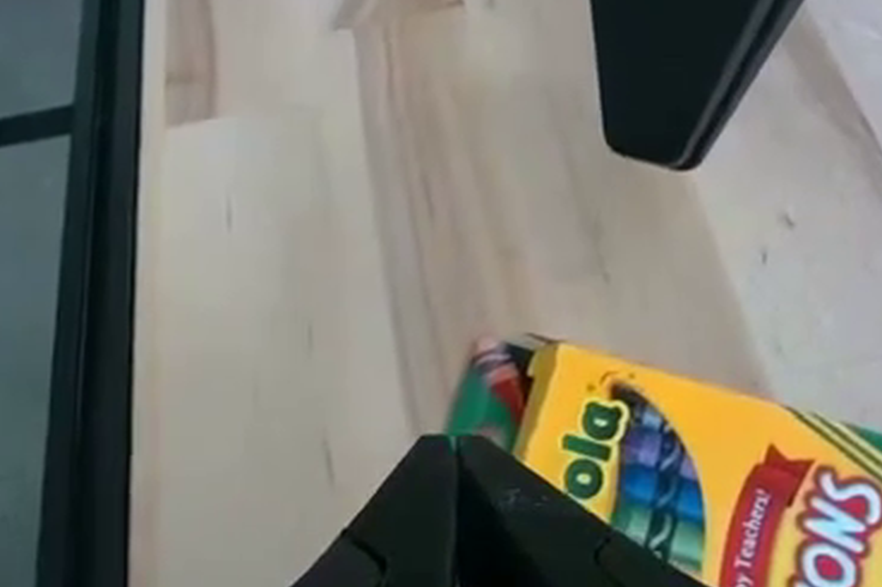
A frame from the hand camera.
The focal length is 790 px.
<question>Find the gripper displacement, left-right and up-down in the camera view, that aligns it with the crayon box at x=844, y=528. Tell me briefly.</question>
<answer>Roughly 2.9 inches right and 1.0 inches down.</answer>
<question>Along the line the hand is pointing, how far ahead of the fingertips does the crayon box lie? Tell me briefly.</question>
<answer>1.1 inches in the pointing direction.</answer>
